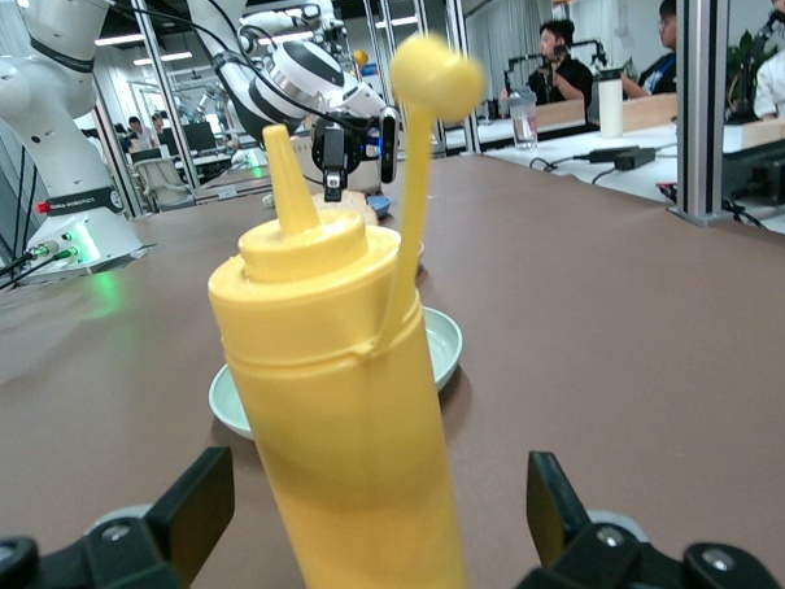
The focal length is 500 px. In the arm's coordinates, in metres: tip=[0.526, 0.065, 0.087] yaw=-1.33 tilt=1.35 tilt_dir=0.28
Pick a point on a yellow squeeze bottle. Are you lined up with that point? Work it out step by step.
Yellow squeeze bottle: at (318, 310)
Going straight down, the gripper lands at: (385, 462)
Error right in the picture ≈ -0.003 m
Error up in the picture ≈ -0.018 m, after correcting for the viewing angle (in raw pixels, the point is above the landing spot)
Picture right, in the arm's axes = (cos(yaw), sin(yaw)) = (cos(-1.33), sin(-1.33)) = (0.238, -0.971)
Picture up, in the arm's axes = (-sin(yaw), cos(yaw)) = (0.971, 0.238)
Move = error right × picture right + error up × picture up = -0.003 × (0.238, -0.971) + (-0.018) × (0.971, 0.238) = (-0.018, -0.001) m
Goal = tip + move = (0.526, 0.065) + (-0.018, -0.001) = (0.508, 0.064) m
Length of the move = √((-0.018)² + (-0.001)²) = 0.018 m
Lined up (within 0.02 m)? 0.018 < 0.02, so yes
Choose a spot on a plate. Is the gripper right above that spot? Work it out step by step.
Plate: at (445, 339)
Going straight down, the gripper lands at: (385, 462)
Error right in the picture ≈ 0.021 m
Error up in the picture ≈ 0.242 m
Picture right, in the arm's axes = (cos(yaw), sin(yaw)) = (cos(-1.33), sin(-1.33)) = (0.238, -0.971)
Picture up, in the arm's axes = (-sin(yaw), cos(yaw)) = (0.971, 0.238)
Move = error right × picture right + error up × picture up = 0.021 × (0.238, -0.971) + 0.242 × (0.971, 0.238) = (0.240, 0.037) m
Goal = tip + move = (0.526, 0.065) + (0.240, 0.037) = (0.766, 0.102) m
Length of the move = √(0.240² + 0.037²) = 0.243 m
Lined up (within 0.02 m)? 0.243 ≥ 0.02, so no
